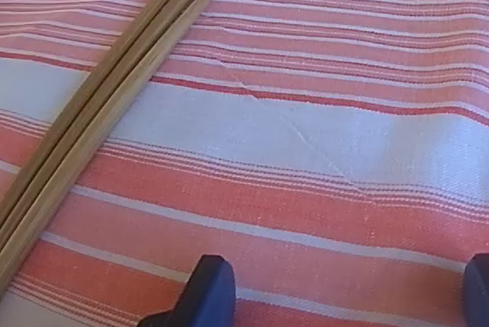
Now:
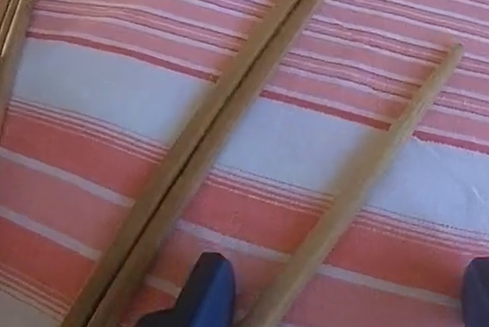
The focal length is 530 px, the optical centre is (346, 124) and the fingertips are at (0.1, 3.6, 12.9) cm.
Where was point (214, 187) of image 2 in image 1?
[79, 151]
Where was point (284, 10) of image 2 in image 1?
[154, 9]
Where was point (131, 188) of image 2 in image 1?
[19, 158]
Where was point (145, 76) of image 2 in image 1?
[41, 74]
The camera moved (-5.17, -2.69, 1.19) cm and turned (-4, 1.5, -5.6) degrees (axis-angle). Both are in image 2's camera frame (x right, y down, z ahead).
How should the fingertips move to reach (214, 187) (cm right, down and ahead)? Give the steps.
In image 1: (79, 151)
Lens distortion: too large to triangulate
Estimated depth: about 13.6 cm
Right of the camera = (x - centre x) * depth / focal length = (214 - 346) * 13.6 / 530 = -3.4 cm
Down from the camera = (y - centre y) * depth / focal length = (187 - 124) * 13.6 / 530 = 1.6 cm
Offset = (right, down, depth) - fingertips = (-3.4, 1.6, 13.6) - (0.1, 3.6, 12.9) = (-3.5, -2.0, 0.7) cm
Between the fingers? maybe
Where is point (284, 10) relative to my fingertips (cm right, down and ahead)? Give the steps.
In image 1: (154, 9)
Lens distortion: too large to triangulate
Estimated depth: about 17.2 cm
Right of the camera = (x - centre x) * depth / focal length = (284 - 346) * 17.2 / 530 = -2.0 cm
Down from the camera = (y - centre y) * depth / focal length = (10 - 124) * 17.2 / 530 = -3.7 cm
Offset = (right, down, depth) - fingertips = (-2.0, -3.7, 17.2) - (0.1, 3.6, 12.9) = (-2.1, -7.3, 4.3) cm
Between the fingers? no
